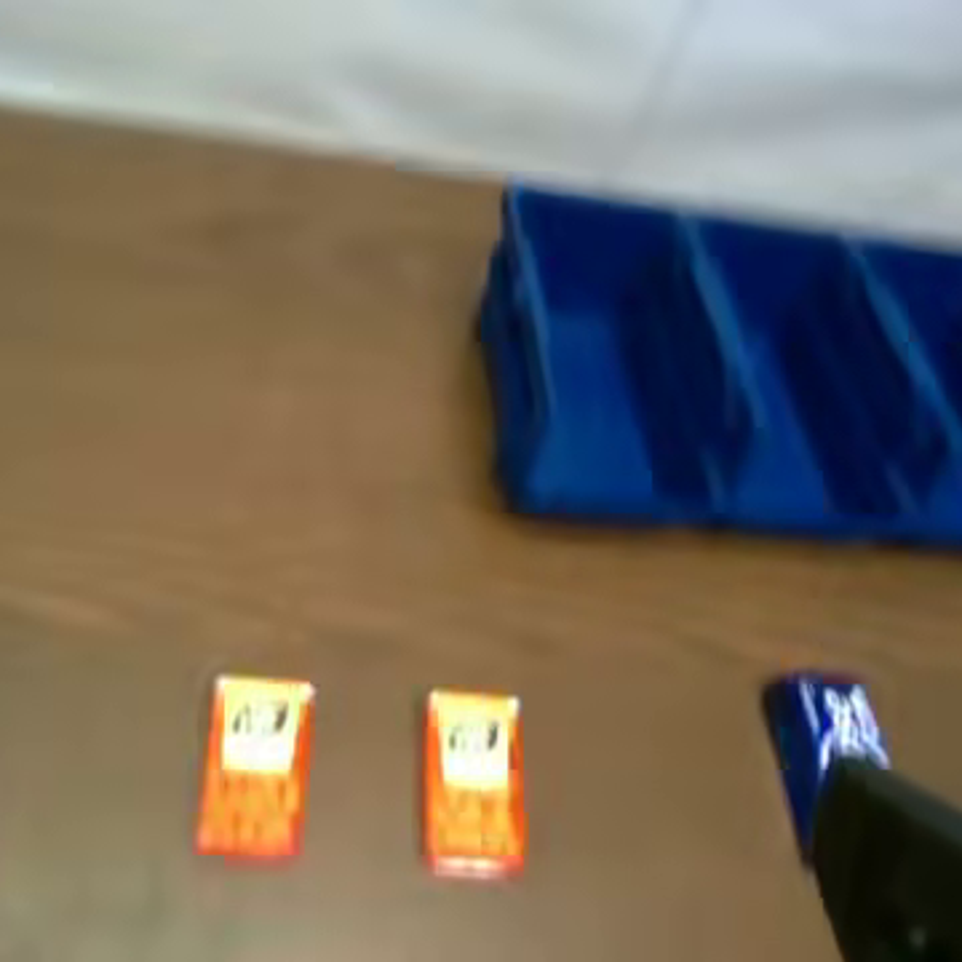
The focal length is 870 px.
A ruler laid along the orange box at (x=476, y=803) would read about 66 mm.
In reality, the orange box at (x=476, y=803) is 39 mm wide.
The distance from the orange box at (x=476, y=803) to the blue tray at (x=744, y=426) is 198 mm.
